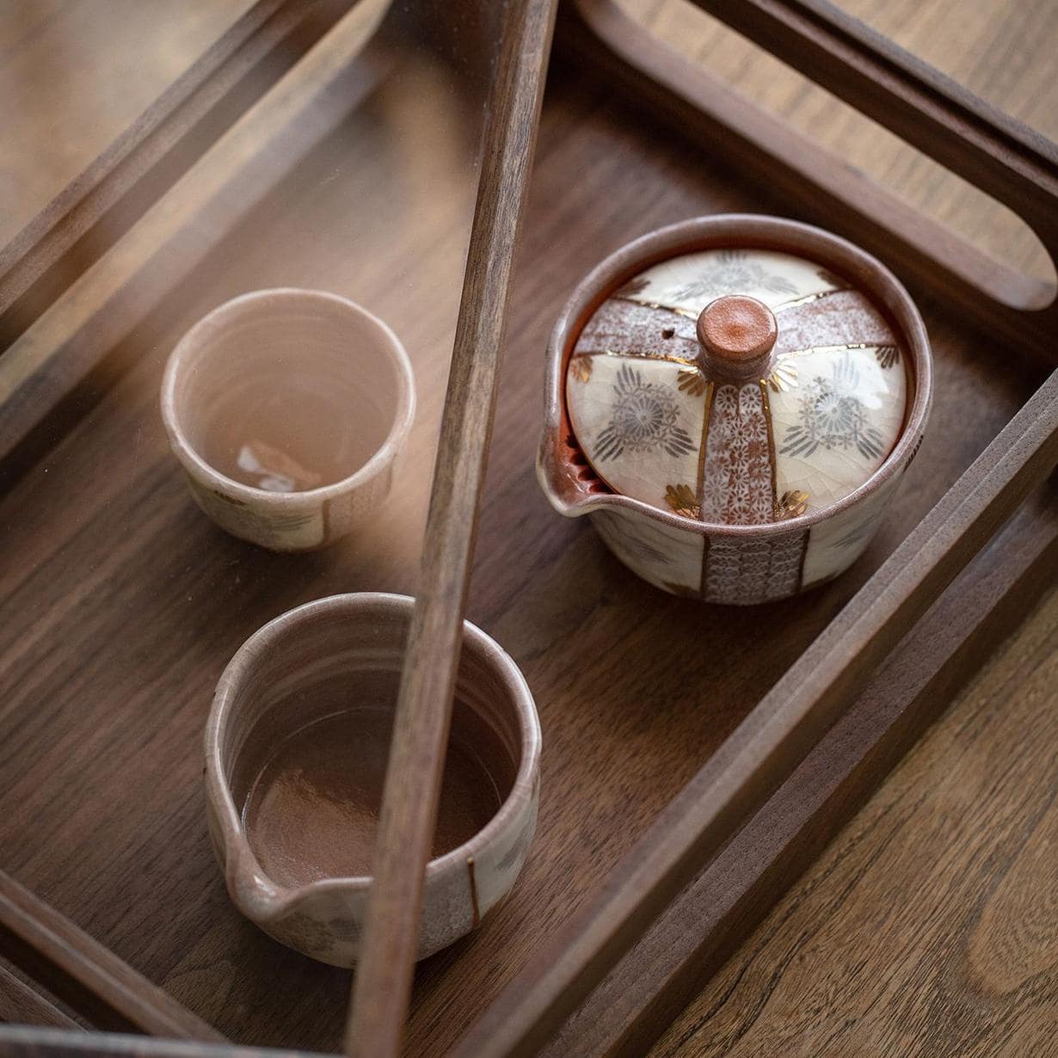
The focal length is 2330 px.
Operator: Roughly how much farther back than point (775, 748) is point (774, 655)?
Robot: roughly 11.2 cm
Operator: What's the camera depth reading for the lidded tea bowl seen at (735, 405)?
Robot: roughly 56.6 cm
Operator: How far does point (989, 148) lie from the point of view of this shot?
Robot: roughly 59.6 cm
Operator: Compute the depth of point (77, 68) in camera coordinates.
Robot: roughly 62.3 cm
